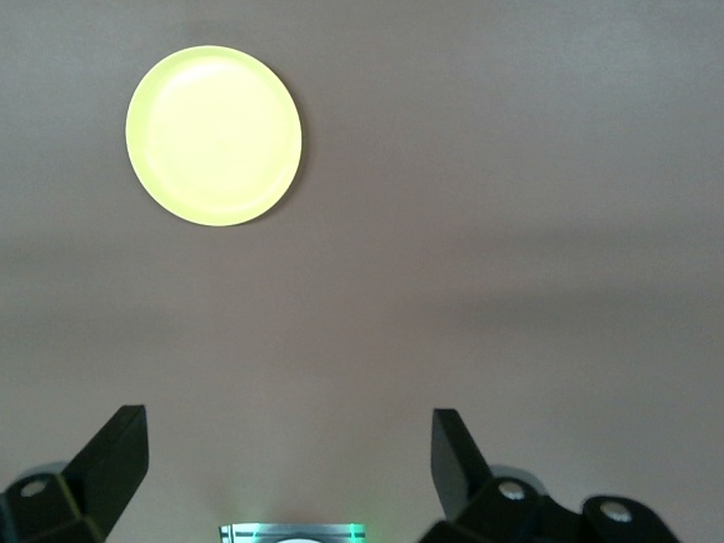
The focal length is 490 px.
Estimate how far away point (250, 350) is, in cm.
58.3
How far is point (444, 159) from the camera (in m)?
0.523
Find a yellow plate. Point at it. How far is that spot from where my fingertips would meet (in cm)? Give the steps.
Where the fingertips would meet: at (295, 420), depth ≈ 16.4 cm
Yellow plate: at (214, 129), depth ≈ 51.8 cm
Forward = object depth − fingertip depth = 51.8 − 16.4 = 35.4 cm
Right of the fingertips ≈ -11.0 cm
Down from the fingertips ≈ -18.3 cm
Total distance = √(forward² + right² + down²) = √(35.4² + (-11.0)² + (-18.3)²) = 41.3 cm
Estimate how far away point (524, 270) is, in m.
0.551
